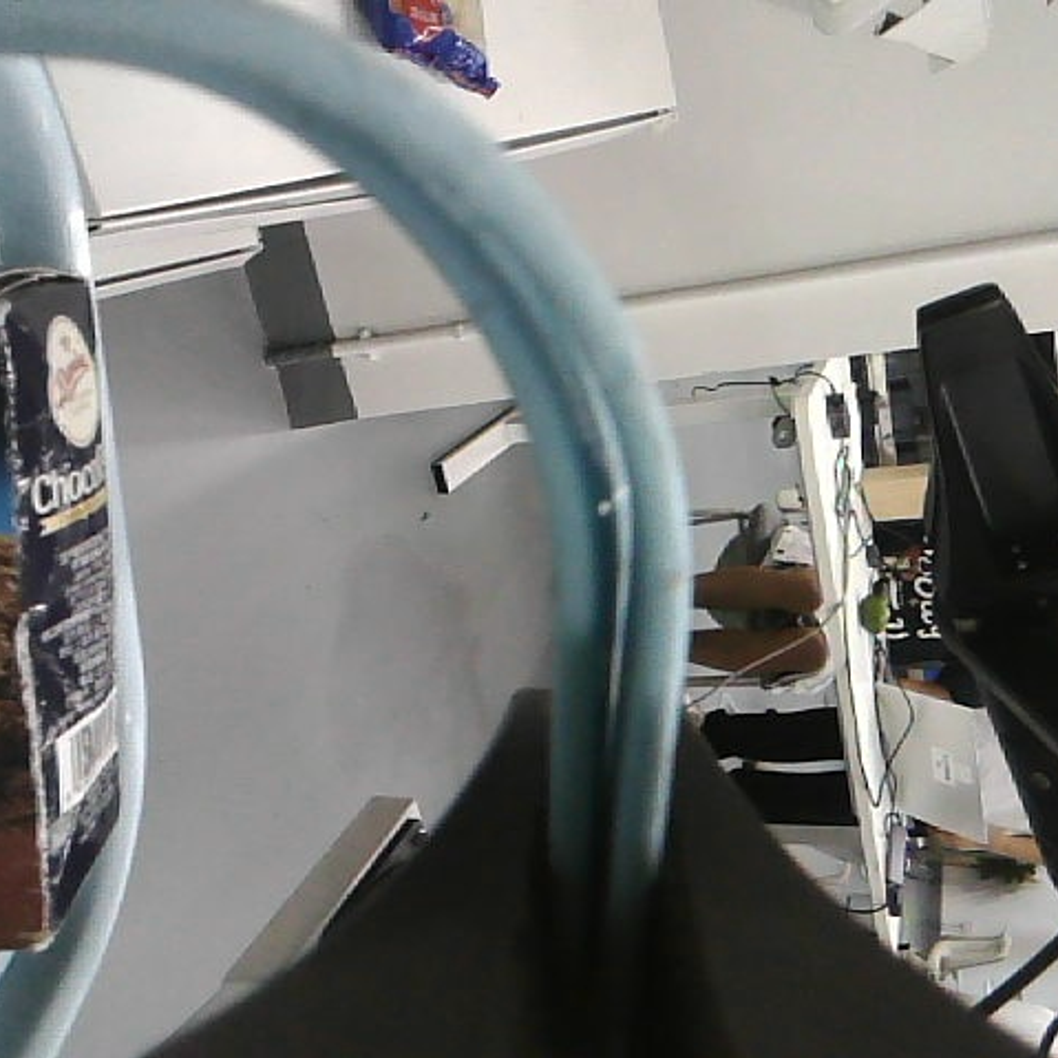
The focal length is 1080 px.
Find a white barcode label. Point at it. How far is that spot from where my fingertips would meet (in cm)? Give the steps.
Where the fingertips would meet: pixel (599, 755), depth ≈ 12.0 cm
White barcode label: pixel (85, 749), depth ≈ 22.1 cm
Ahead = object depth - fingertip depth = 22.1 - 12.0 = 10.1 cm
Right of the fingertips ≈ -10.4 cm
Down from the fingertips ≈ 2.4 cm
Straight-line distance = √(ahead² + right² + down²) = √(10.1² + (-10.4)² + 2.4²) = 14.7 cm
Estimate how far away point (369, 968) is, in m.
0.066
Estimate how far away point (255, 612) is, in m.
1.603
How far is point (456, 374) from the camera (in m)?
1.599
